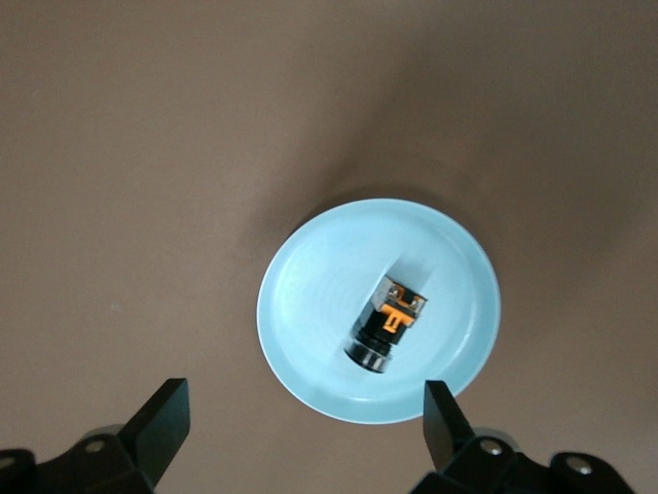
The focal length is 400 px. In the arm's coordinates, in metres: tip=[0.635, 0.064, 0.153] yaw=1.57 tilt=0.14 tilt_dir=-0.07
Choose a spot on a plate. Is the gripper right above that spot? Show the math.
Plate: at (308, 309)
Going straight down, the gripper lands at: (320, 289)
Error right in the image ≈ -0.010 m
Error up in the image ≈ -0.016 m
Image right, in the arm's axes = (cos(yaw), sin(yaw)) = (cos(1.57), sin(1.57)) = (0.001, 1.000)
Image up, in the arm's axes = (-sin(yaw), cos(yaw)) = (-1.000, 0.001)
Move = error right * image right + error up * image up = -0.010 * (0.001, 1.000) + (-0.016) * (-1.000, 0.001) = (0.016, -0.010) m
Target = tip + move = (0.635, 0.064) + (0.016, -0.010) = (0.651, 0.054) m
Distance to move = sqrt(0.016^2 + (-0.010)^2) = 0.019 m
Lined up (within 0.02 m)? 0.019 < 0.02, so yes
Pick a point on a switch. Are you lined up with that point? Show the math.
Switch: at (389, 327)
Going straight down, the gripper lands at: (320, 289)
Error right in the image ≈ 0.049 m
Error up in the image ≈ -0.019 m
Image right, in the arm's axes = (cos(yaw), sin(yaw)) = (cos(1.57), sin(1.57)) = (0.001, 1.000)
Image up, in the arm's axes = (-sin(yaw), cos(yaw)) = (-1.000, 0.001)
Move = error right * image right + error up * image up = 0.049 * (0.001, 1.000) + (-0.019) * (-1.000, 0.001) = (0.019, 0.049) m
Target = tip + move = (0.635, 0.064) + (0.019, 0.049) = (0.654, 0.113) m
Distance to move = sqrt(0.019^2 + 0.049^2) = 0.053 m
Lined up (within 0.02 m)? 0.053 >= 0.02, so no
